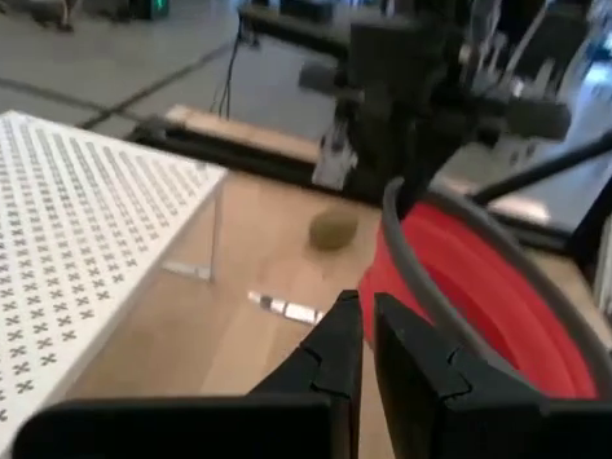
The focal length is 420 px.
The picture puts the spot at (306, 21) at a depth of 1043 mm.
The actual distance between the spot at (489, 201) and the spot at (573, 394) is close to 416 mm.
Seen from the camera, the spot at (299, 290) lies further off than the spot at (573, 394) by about 230 mm.
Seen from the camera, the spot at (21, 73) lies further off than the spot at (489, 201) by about 2302 mm.
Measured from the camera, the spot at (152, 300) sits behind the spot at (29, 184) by 107 mm.
